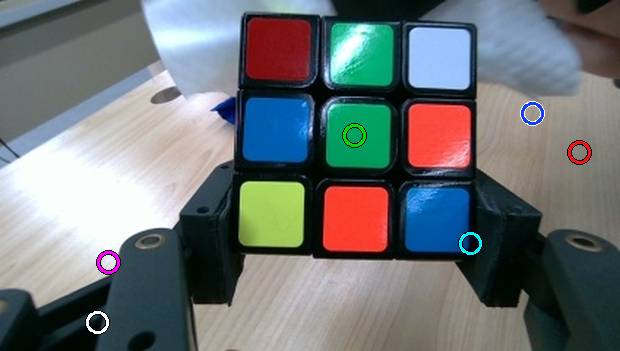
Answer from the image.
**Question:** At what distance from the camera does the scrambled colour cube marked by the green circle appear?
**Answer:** 8.1 cm

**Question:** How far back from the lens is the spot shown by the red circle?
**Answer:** 22.3 cm

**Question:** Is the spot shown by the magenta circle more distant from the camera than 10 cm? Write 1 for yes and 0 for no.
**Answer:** 1

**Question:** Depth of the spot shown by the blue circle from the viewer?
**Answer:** 26.5 cm

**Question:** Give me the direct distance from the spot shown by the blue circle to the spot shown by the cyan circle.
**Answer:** 24.6 cm

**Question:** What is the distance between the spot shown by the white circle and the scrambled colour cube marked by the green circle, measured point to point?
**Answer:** 7.0 cm

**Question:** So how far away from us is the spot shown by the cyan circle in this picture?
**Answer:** 8.1 cm

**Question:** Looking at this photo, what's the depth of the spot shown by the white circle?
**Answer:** 6.3 cm

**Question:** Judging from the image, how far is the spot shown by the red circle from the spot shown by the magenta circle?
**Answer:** 34.7 cm

